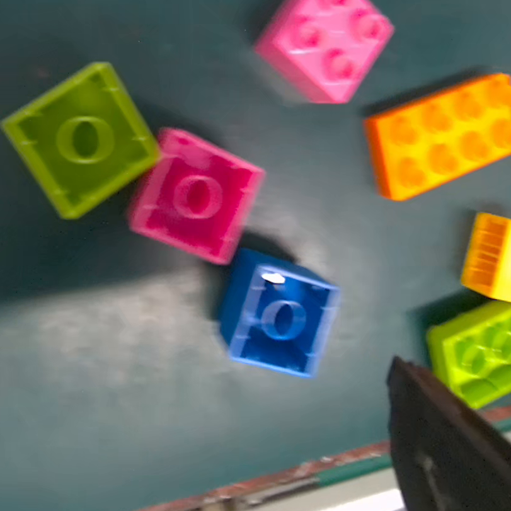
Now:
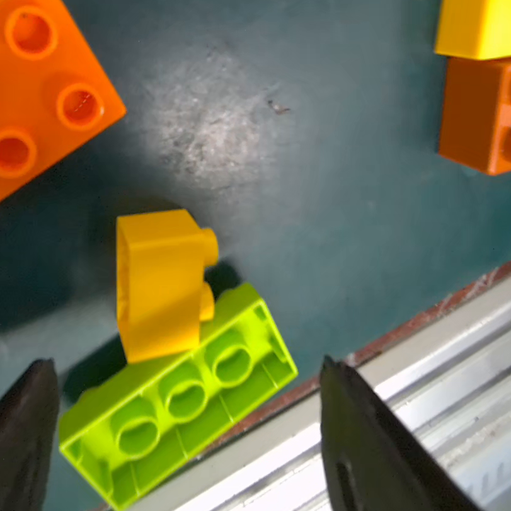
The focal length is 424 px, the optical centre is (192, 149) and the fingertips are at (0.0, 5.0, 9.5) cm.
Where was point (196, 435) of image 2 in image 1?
[505, 378]
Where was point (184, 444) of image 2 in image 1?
[497, 382]
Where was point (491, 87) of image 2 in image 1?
out of view
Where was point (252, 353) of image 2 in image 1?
out of view
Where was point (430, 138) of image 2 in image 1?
out of view
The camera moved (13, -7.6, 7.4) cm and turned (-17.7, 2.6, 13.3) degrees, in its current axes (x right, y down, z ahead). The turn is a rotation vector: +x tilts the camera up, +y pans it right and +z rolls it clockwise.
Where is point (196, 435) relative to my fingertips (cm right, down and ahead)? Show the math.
Match in image 1: (505, 378)
Lens distortion: small
Without the rotation = (505, 378) rotated by (17.7, -2.6, -13.3) degrees = (477, 161)
Shift in x = 477 - 196 = 281 px
Pixels from centre = 477 - 192 = 285 px
Depth = (focal length · move right - pixels from centre · move ahead) / shift = (424 · 13 - 285 · 7.4) / 281 = (5512 - 2109) / 281 = 3403 / 281 = 12.1 cm
Right of the camera ≈ 0.1 cm
Down from the camera ≈ 7.7 cm
Offset = (right, down, depth) - fingertips = (0.1, 7.7, 12.1) - (0.0, 5.0, 9.5) = (0.1, 2.7, 2.6) cm
Between the fingers? no
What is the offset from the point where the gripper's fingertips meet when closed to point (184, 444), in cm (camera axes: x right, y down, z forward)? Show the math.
Match in image 1: (497, 382)
Lens distortion: small
Without the rotation = (497, 382) rotated by (17.7, -2.6, -13.3) degrees = (471, 166)
Shift in x = 471 - 184 = 287 px
Pixels from centre = 471 - 192 = 279 px
Depth = (focal length · move right - pixels from centre · move ahead) / shift = (424 · 13 - 279 · 7.4) / 287 = (5512 - 2064.6) / 287 = 3447.4 / 287 = 12.0 cm
Right of the camera ≈ -0.2 cm
Down from the camera ≈ 7.9 cm
Offset = (right, down, depth) - fingertips = (-0.2, 7.9, 12.0) - (0.0, 5.0, 9.5) = (-0.2, 2.9, 2.5) cm
Between the fingers? no
